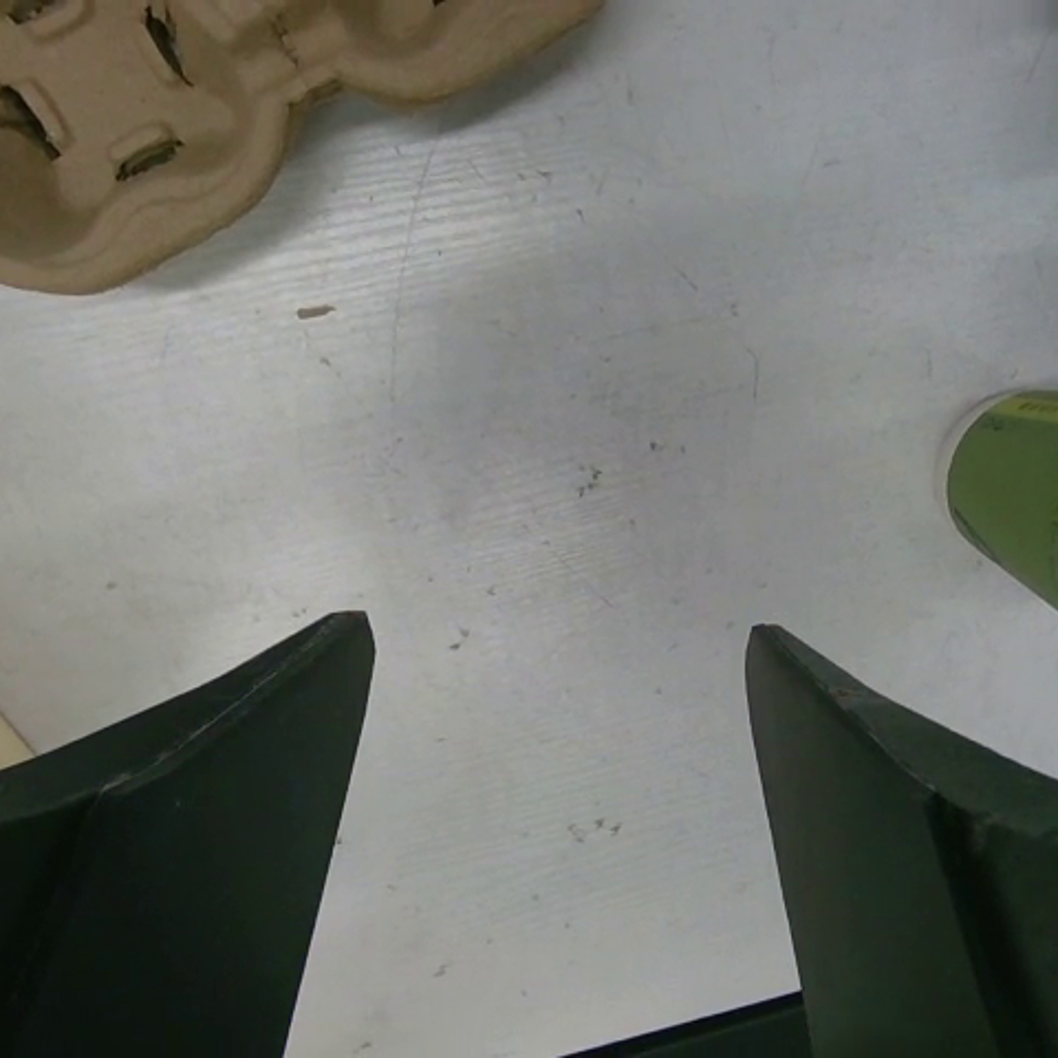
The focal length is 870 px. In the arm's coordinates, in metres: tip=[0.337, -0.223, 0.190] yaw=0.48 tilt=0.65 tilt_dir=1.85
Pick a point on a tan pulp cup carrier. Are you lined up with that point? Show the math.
Tan pulp cup carrier: pixel (71, 142)
Where the gripper would land if lowered straight down: (505, 467)
Gap right in the image ≈ -0.128 m
Gap up in the image ≈ 0.103 m
Image right, in the arm's axes = (cos(yaw), sin(yaw)) = (cos(0.48), sin(0.48)) = (0.887, 0.462)
Image up, in the arm's axes = (-sin(yaw), cos(yaw)) = (-0.462, 0.887)
Move = gap right × image right + gap up × image up = -0.128 × (0.887, 0.462) + 0.103 × (-0.462, 0.887) = (-0.161, 0.032) m
Goal = tip + move = (0.337, -0.223) + (-0.161, 0.032) = (0.176, -0.191) m
Length of the move = √((-0.161)² + 0.032²) = 0.164 m
Lined up (within 0.02 m)? 0.164 ≥ 0.02, so no
